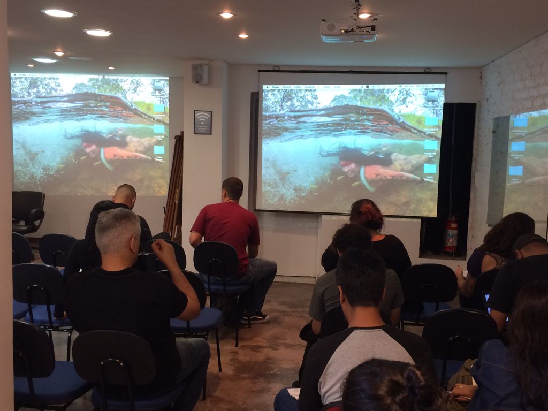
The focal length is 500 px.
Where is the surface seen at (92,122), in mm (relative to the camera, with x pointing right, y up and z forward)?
(-2823, 1285, 7734)

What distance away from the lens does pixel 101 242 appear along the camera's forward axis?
7.23 ft

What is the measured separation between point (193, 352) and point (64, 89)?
20.9 ft

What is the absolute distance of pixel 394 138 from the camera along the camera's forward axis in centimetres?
616

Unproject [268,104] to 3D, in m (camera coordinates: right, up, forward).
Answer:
(-0.07, 1.28, 6.32)

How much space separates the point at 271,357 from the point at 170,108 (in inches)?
187

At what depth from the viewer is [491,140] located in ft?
18.3

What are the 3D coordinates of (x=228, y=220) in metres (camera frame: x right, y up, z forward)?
(-0.39, -0.13, 4.28)

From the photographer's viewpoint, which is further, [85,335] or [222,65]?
[222,65]

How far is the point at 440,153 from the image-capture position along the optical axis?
20.0 ft

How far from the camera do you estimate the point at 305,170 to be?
636cm

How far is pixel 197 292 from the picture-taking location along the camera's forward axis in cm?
301

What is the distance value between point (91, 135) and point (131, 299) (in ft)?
20.5

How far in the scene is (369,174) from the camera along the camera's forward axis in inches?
246

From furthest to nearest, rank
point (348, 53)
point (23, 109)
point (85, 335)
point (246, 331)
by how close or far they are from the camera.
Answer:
point (23, 109) → point (348, 53) → point (246, 331) → point (85, 335)

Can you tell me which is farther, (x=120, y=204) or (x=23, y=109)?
(x=23, y=109)

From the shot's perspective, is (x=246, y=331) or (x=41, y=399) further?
(x=246, y=331)

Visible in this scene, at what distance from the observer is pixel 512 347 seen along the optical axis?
63.3 inches

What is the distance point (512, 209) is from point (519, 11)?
1984mm

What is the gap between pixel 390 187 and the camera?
20.4ft

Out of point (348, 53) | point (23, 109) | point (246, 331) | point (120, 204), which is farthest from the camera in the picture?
point (23, 109)

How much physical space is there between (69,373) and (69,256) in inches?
31.3

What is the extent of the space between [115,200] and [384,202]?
3.52 metres
